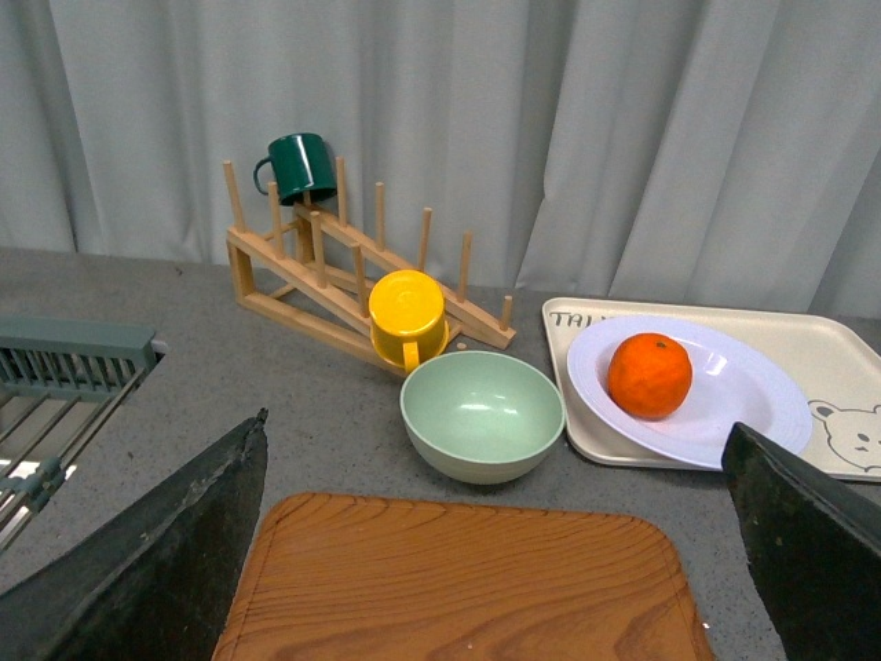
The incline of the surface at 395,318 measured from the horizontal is 40°.
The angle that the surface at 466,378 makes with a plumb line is 26°.
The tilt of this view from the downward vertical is 57°.
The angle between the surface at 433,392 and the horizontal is 60°.
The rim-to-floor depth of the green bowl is 5cm.
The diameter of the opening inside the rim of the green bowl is 13cm.
